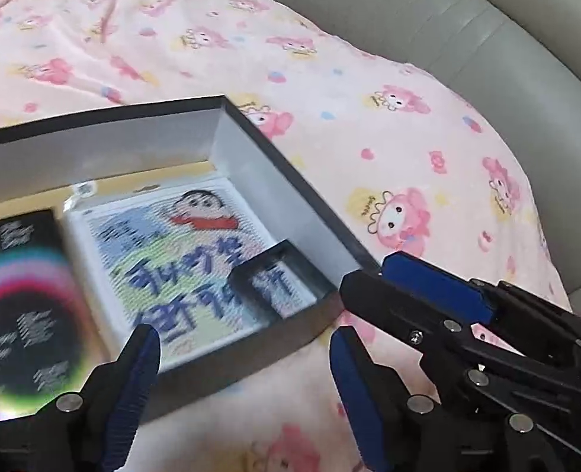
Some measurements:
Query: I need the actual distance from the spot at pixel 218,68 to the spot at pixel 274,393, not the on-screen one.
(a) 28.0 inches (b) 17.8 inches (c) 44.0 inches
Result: b
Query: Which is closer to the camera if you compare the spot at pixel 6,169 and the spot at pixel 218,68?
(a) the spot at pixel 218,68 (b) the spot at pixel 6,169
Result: b
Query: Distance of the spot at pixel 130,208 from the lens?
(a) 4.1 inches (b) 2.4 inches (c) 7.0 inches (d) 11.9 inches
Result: d
